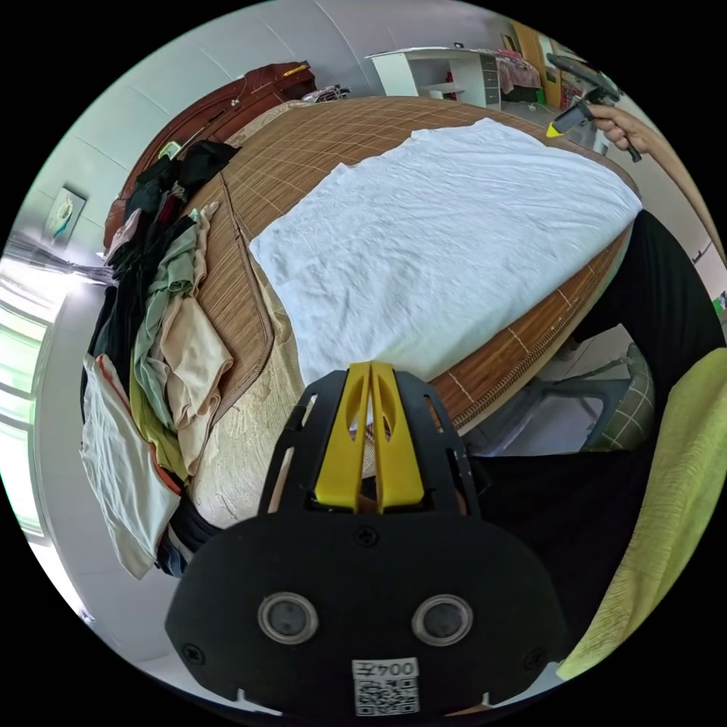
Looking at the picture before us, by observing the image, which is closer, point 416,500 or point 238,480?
point 416,500

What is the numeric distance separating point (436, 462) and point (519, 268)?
0.197m

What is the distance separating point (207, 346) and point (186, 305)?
189mm

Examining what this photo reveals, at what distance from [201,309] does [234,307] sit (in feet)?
0.449

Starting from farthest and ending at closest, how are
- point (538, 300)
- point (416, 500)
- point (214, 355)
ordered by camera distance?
point (214, 355)
point (538, 300)
point (416, 500)

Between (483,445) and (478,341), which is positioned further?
(483,445)

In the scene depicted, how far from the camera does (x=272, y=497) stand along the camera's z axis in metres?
0.060

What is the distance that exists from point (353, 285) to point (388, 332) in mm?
81

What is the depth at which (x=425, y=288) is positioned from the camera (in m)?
0.195

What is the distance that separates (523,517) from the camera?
5.31 inches

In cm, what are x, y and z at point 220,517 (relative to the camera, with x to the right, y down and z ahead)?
(-23.0, 23.0, 24.3)

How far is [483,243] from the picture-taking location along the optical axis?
185mm

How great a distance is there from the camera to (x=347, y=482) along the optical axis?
6.5cm

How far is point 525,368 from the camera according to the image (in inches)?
6.43

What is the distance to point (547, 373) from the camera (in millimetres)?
679

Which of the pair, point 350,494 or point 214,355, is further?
point 214,355

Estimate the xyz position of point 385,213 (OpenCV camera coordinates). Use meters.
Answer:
(0.029, -0.228, 0.261)

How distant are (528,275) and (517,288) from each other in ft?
0.073

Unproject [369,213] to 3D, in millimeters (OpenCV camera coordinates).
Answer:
(6, -238, 272)

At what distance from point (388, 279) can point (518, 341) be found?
0.474 ft

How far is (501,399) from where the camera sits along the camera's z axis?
17.6 centimetres

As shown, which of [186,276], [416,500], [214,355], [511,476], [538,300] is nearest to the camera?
[416,500]

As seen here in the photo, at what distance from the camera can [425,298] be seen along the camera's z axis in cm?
19.1
